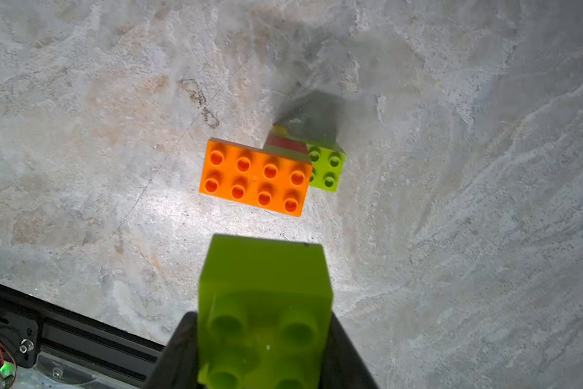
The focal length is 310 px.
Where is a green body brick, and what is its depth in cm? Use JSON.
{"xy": [325, 168], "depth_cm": 24.7}
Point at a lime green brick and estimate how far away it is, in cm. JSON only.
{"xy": [263, 284], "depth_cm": 7.1}
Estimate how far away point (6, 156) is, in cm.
33.5
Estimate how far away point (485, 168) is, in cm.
29.8
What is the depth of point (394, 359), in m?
0.349
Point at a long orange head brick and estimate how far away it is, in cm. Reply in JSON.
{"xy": [254, 177], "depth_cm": 19.4}
